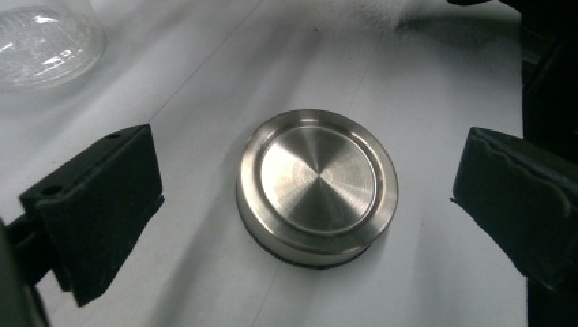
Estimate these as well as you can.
- Checking: how far is the surface at (470, 75) from my camera right now? A rough figure will do.
- 21 centimetres
- Which one is less deep in the scene, the surface at (142, 141) or the round steel lid @ (316, 184)?
- the surface at (142, 141)
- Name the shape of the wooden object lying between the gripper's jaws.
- It's round, but metal, not wooden.
- Depth order question: does the surface at (165, 26) come after the surface at (233, 192) going away from the camera? Return a boolean.
- true
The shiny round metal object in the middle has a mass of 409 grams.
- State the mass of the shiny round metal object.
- 409 grams
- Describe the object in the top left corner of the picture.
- It is a clear, see-through round container, partly cut off by the edge.
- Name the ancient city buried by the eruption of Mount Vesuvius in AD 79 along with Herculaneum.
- Pompeii
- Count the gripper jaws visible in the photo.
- Two jaws.
